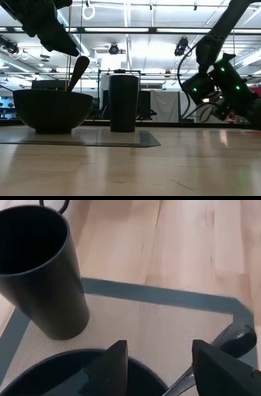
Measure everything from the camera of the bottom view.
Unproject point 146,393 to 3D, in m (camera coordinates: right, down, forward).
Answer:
(0.013, 0.076, 0.184)

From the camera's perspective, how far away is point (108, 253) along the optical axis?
35.1 centimetres

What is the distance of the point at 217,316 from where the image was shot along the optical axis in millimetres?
287

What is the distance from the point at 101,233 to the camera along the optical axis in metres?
0.375

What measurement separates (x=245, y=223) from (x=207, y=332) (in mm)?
214

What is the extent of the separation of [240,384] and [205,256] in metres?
0.302

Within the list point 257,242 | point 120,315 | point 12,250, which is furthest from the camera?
point 257,242

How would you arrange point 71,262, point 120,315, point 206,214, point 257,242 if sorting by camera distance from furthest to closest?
point 206,214 → point 257,242 → point 120,315 → point 71,262

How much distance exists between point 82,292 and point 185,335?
12.6 centimetres

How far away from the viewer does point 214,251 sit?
0.347 m

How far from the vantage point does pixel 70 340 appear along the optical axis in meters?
0.274

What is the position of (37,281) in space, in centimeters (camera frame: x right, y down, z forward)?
(-6.6, -1.1, 17.1)

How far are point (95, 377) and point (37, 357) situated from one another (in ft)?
0.724

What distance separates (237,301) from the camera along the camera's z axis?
0.979 ft

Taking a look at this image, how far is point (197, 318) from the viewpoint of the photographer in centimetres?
28.6

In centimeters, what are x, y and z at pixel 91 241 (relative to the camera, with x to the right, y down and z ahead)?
(-5.9, -8.5, 36.5)

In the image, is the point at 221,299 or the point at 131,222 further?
the point at 131,222

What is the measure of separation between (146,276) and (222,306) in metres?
0.106

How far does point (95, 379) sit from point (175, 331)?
21.9cm

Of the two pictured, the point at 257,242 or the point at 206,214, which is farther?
the point at 206,214

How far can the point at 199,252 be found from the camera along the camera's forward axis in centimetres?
34.7

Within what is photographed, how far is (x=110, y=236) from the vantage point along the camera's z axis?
0.371 m

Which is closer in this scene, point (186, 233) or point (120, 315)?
point (120, 315)
